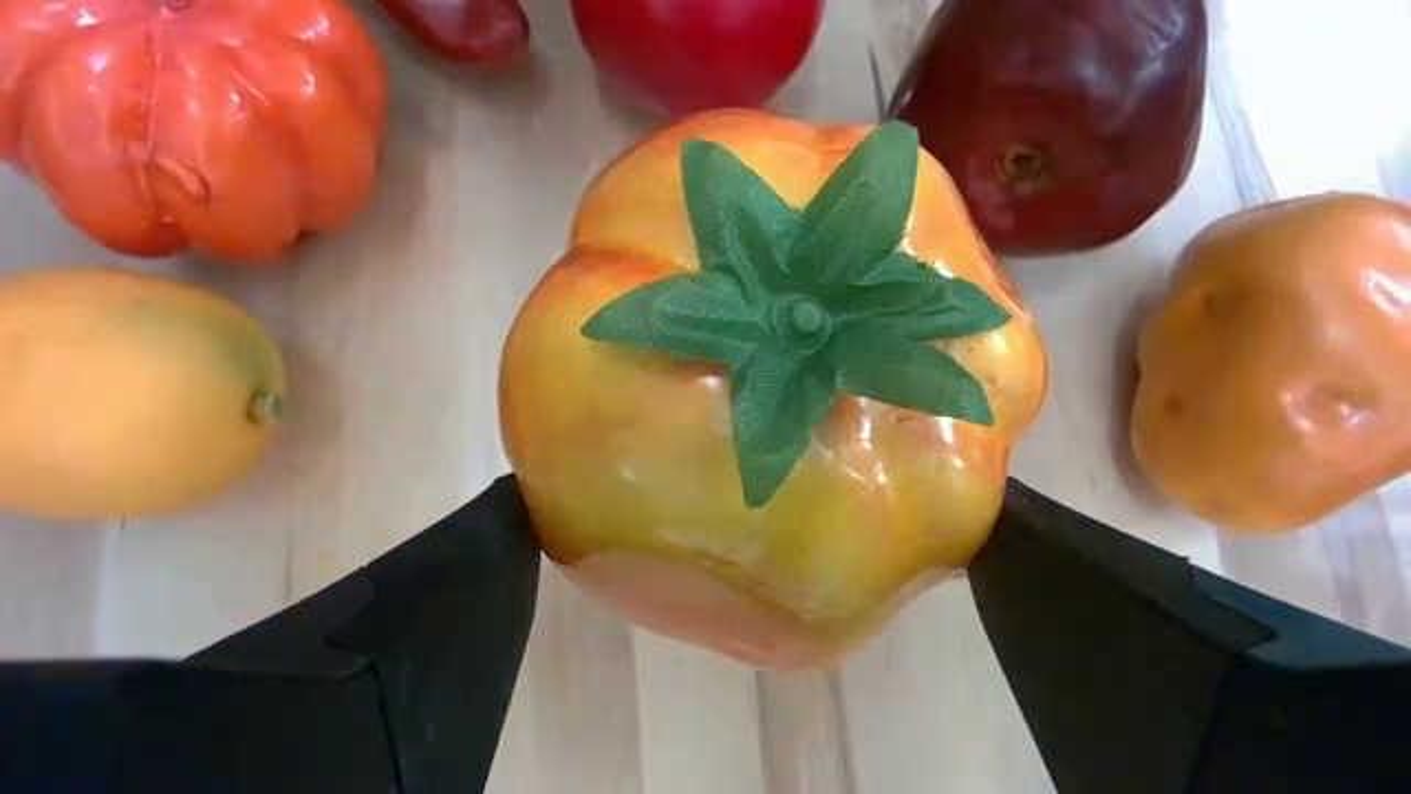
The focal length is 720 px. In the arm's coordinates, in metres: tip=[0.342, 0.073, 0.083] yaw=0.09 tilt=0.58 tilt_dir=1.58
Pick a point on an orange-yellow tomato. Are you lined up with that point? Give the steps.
Orange-yellow tomato: pixel (770, 376)
Where the gripper would land: (771, 513)
Offset right in the picture ≈ -0.005 m
Offset up in the picture ≈ 0.013 m
Picture right, in the arm's axes = (cos(yaw), sin(yaw)) = (cos(0.09), sin(0.09)) = (0.996, 0.090)
Picture up, in the arm's axes = (-sin(yaw), cos(yaw)) = (-0.090, 0.996)
Move = offset right × picture right + offset up × picture up = -0.005 × (0.996, 0.090) + 0.013 × (-0.090, 0.996) = (-0.006, 0.012) m
Target = tip + move = (0.342, 0.073) + (-0.006, 0.012) = (0.336, 0.085) m
Distance to move = √((-0.006)² + 0.012²) = 0.013 m
Lined up (within 0.02 m)? 0.013 < 0.02, so yes
